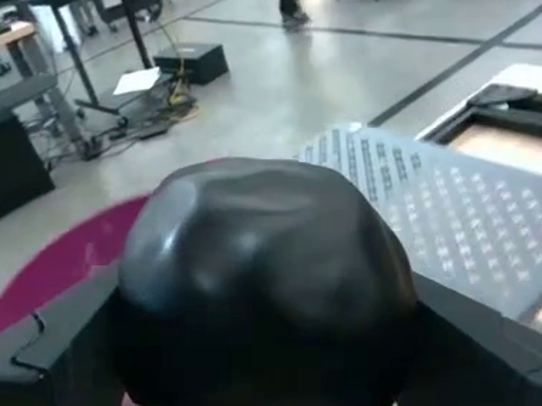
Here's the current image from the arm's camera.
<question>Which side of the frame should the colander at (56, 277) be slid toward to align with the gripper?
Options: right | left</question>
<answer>right</answer>
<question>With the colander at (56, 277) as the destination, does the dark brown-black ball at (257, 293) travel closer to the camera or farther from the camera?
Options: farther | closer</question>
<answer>farther</answer>
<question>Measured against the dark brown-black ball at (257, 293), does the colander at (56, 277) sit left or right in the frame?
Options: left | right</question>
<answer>left</answer>
